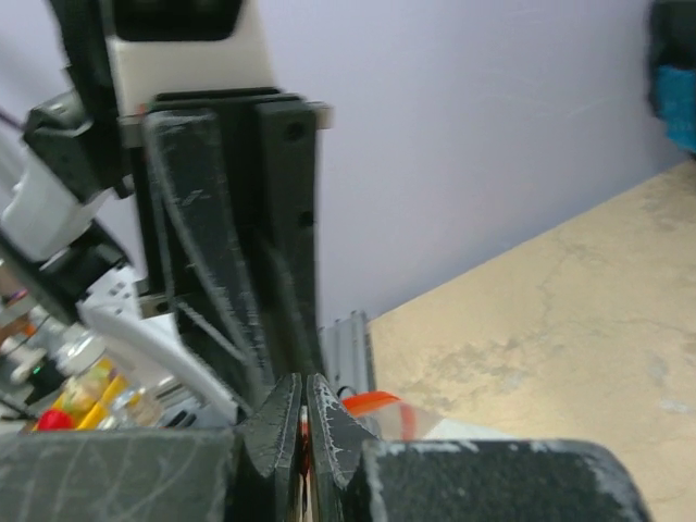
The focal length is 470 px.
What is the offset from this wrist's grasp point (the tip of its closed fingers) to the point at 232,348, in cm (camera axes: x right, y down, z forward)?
(-2.9, -0.6, 2.3)

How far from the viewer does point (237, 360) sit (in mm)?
168

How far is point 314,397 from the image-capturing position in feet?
0.370

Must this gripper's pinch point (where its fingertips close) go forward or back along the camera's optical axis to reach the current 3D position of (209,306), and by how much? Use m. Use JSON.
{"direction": "forward", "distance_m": 0.032}

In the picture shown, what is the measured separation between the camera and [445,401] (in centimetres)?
50.9

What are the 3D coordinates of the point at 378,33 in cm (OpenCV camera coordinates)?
(3.7, -27.8, 58.2)

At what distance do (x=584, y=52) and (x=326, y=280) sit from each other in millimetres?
447

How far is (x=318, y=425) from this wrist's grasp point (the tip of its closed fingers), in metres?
0.051

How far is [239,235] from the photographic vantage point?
0.562 ft

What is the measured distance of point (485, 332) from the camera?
1.861 ft

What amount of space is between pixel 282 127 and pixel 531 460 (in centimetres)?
14.6

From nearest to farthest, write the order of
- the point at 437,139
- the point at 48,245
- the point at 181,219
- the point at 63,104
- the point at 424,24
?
the point at 181,219
the point at 63,104
the point at 48,245
the point at 424,24
the point at 437,139

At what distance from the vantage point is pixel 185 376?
443 mm

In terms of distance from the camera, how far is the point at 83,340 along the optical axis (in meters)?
0.732

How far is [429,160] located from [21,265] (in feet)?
1.627

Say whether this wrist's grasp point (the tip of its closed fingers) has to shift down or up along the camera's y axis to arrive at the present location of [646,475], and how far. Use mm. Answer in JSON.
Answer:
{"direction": "down", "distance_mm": 116}

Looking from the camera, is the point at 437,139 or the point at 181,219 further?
the point at 437,139

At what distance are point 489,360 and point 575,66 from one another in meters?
0.377

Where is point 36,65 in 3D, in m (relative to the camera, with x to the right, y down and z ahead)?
(-0.400, -0.251, 0.574)

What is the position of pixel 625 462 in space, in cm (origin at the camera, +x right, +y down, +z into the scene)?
(20.6, 15.1, 36.4)

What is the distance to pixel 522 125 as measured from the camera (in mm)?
632

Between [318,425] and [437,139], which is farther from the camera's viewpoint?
[437,139]

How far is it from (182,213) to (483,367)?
43.9 cm

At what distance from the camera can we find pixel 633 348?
444mm

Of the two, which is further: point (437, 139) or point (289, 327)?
point (437, 139)

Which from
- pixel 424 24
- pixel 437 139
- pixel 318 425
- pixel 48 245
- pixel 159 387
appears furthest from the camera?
pixel 159 387

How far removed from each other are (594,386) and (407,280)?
332mm
